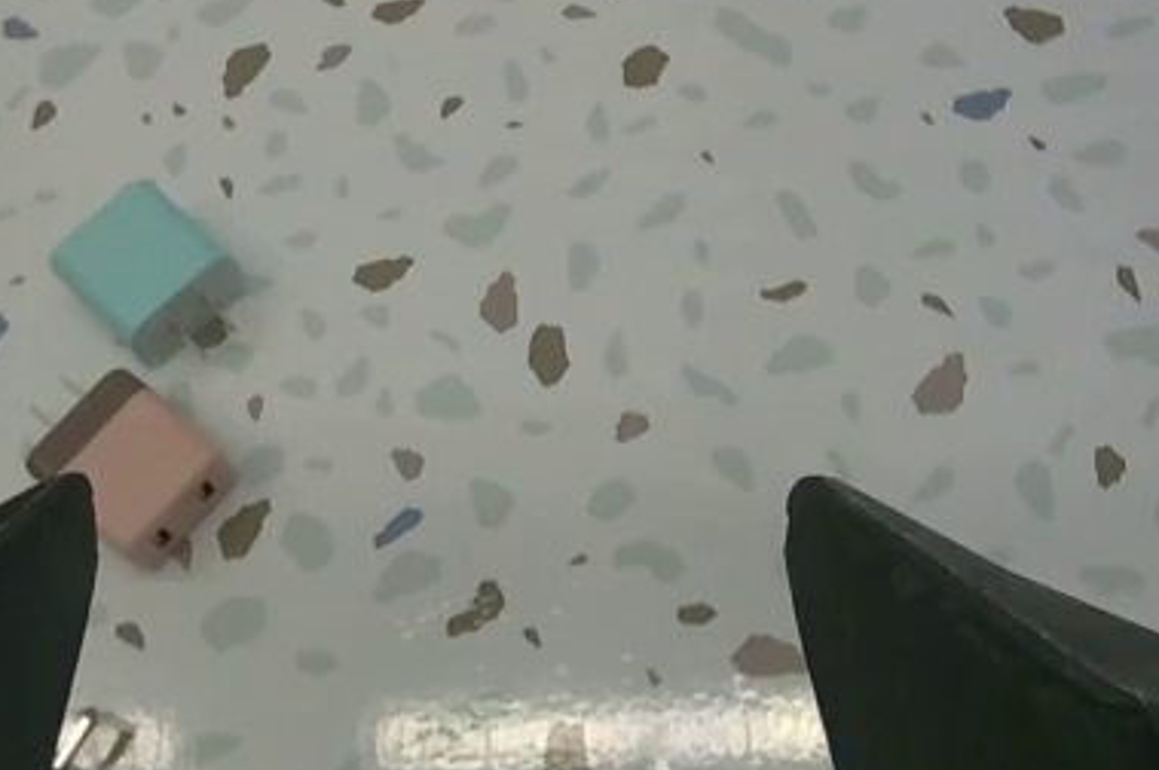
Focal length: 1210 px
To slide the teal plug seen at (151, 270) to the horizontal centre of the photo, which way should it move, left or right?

right

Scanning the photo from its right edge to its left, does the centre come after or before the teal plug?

before

